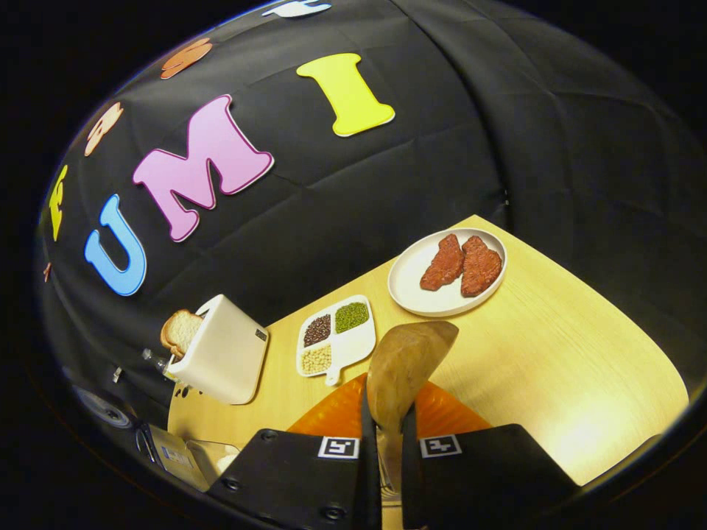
sensor-to-point at column 332, row 206 distance (centimeters) = 57.7
distance from camera to the wooden spoon at column 403, row 368 (centimeters) = 9.4
excess range of the point at column 264, row 165 relative to the point at column 481, row 392 (centimeters) = 30.0
the point at column 332, row 206 distance from the wooden spoon at column 403, row 368 (centimeters) = 53.6
nearest to cam (the point at column 300, row 240|the point at column 222, row 347) = point at column 222, row 347
the point at column 215, row 308 depth (centimeters) = 42.4
